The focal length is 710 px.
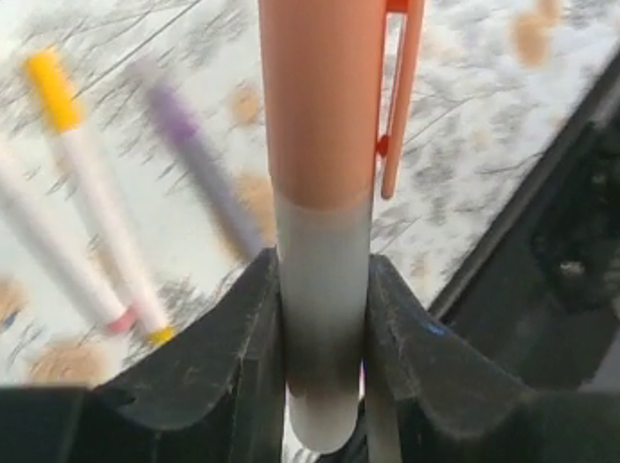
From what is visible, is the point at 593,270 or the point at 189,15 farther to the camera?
the point at 593,270

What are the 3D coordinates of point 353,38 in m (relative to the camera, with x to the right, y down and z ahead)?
(0.005, -0.023, 0.081)

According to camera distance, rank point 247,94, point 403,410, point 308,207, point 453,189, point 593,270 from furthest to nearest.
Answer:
point 593,270 > point 453,189 > point 247,94 > point 308,207 > point 403,410

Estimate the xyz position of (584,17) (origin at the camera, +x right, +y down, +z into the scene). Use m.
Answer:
(0.210, -0.164, 0.520)

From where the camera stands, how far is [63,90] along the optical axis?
27.0 cm

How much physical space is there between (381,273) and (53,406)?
94 mm

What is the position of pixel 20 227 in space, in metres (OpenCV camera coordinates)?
(-0.107, -0.002, 0.264)

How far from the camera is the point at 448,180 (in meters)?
0.412

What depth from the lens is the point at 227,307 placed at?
0.358 feet

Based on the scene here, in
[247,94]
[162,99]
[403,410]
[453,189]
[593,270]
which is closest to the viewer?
[403,410]

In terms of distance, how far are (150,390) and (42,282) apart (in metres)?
0.208

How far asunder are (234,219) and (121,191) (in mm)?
52

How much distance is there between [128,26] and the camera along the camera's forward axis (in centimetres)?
29.4

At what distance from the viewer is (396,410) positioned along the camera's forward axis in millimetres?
69

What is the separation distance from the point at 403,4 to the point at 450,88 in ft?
1.142

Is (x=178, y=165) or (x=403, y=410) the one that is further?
(x=178, y=165)

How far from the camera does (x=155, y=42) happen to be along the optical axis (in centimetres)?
30.1

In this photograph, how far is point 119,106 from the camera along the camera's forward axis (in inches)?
11.41

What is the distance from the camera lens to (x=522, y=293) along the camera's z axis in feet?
1.472

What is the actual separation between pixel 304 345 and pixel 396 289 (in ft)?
0.062

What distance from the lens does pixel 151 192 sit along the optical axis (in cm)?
29.7

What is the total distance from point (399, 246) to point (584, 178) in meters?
0.187

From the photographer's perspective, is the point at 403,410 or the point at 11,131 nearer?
the point at 403,410
